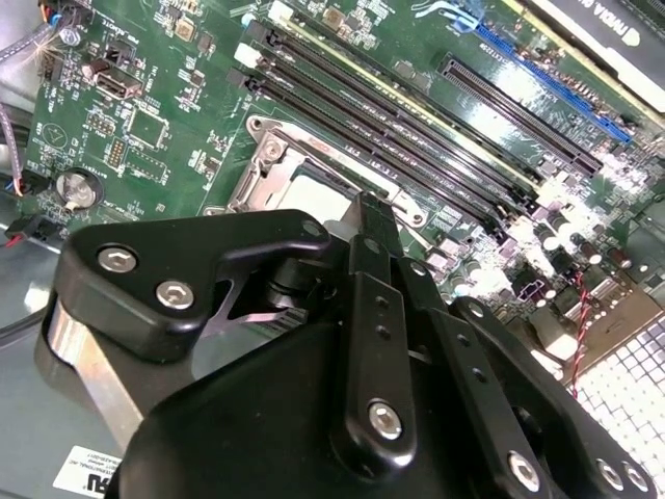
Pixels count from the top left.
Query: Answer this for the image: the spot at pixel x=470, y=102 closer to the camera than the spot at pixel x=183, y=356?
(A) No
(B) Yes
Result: A
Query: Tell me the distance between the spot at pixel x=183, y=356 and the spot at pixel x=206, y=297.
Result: 11 millimetres
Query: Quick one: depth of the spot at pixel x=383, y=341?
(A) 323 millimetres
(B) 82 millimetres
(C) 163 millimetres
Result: B
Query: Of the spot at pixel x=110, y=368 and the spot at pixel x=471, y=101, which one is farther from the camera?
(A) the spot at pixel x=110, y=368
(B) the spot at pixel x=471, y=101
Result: B
